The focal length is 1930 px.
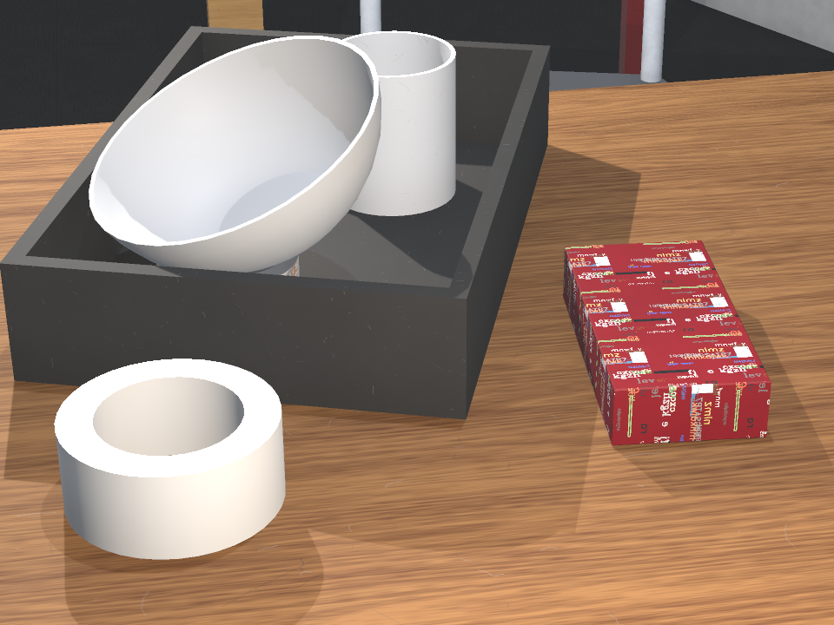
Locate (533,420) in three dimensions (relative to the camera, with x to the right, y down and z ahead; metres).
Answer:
(0.064, 0.059, 1.052)

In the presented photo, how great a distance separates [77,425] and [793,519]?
1.186 ft

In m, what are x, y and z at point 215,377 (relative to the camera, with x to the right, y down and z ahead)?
(-0.105, 0.034, 1.001)

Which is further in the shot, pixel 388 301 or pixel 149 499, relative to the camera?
pixel 388 301

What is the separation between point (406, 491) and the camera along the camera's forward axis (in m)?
0.992

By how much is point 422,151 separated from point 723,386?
32.1 cm

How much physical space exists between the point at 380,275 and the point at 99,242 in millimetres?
175

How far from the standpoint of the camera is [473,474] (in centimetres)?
100.6

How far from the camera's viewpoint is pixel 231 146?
1190mm

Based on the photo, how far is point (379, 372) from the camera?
1.049 metres

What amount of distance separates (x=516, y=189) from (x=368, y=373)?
21.2cm

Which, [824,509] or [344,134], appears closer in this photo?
[824,509]

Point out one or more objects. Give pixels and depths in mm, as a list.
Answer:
- box (664,344): 1053 mm

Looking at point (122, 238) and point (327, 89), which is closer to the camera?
point (122, 238)

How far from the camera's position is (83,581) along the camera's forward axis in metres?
0.927

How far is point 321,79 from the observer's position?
3.826 ft

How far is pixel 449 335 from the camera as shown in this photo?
1.030 metres

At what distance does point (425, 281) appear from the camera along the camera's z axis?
119.0 centimetres
